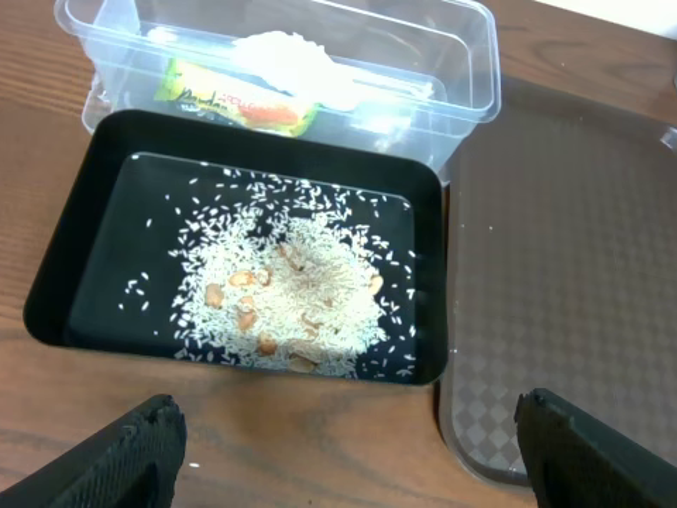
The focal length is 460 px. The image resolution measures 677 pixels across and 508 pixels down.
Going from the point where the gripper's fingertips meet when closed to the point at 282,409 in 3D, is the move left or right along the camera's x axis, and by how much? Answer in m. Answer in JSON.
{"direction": "left", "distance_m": 0.039}

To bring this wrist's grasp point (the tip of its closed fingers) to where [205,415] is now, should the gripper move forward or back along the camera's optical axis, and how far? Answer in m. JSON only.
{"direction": "forward", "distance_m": 0.211}

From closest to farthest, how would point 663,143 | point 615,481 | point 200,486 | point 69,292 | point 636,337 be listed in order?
point 615,481, point 200,486, point 69,292, point 636,337, point 663,143

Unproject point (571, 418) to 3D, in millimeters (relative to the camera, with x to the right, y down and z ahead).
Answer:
(39, 27, 75)

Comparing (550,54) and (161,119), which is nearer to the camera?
(161,119)

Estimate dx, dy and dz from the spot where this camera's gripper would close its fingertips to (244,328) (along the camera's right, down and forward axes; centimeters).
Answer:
(-6.8, 2.0, 23.7)

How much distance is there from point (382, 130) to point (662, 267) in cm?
31.0

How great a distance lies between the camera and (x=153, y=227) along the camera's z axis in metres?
0.354

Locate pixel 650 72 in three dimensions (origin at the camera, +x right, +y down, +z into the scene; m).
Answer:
(0.400, -0.232, 0.574)

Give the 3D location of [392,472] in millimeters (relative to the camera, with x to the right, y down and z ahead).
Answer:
(37, 150, 314)

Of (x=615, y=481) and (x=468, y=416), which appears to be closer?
(x=615, y=481)

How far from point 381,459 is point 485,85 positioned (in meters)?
0.291

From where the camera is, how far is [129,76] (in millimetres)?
343

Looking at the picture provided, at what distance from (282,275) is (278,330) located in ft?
0.143

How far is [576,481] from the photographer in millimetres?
70

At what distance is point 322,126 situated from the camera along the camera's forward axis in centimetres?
36.5

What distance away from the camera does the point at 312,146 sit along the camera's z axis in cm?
37.6

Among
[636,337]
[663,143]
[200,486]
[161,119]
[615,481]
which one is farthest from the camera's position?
[663,143]

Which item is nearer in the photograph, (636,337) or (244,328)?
(244,328)

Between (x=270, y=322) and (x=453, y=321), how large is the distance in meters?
0.147

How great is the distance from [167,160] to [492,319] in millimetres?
302

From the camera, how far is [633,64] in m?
0.575

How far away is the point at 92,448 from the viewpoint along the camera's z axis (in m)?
0.072

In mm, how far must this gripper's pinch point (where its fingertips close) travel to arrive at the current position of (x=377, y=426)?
248

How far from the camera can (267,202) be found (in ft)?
1.261

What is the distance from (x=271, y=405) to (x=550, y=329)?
23.9 cm

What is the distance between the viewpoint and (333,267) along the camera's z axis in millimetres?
365
